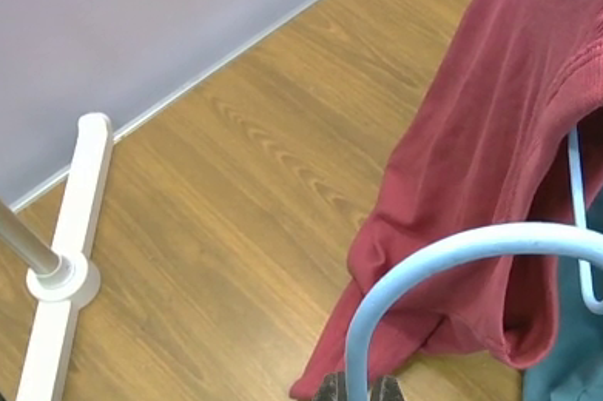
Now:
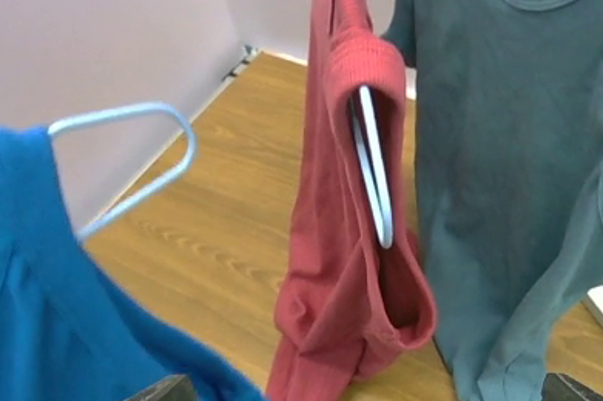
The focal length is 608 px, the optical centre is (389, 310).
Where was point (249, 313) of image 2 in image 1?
[321, 244]
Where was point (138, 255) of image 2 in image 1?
[217, 146]
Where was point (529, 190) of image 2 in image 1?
out of view
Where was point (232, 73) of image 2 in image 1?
out of view
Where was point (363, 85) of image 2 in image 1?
out of view
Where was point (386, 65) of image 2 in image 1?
out of view
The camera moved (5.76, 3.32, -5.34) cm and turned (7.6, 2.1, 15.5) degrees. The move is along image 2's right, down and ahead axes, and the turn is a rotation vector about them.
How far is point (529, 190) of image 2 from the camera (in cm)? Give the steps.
Match in image 1: out of view, so can't triangulate
Depth ≈ 44.1 cm
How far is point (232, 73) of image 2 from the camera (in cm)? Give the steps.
Match in image 1: out of view, so can't triangulate
Depth ≈ 87.5 cm
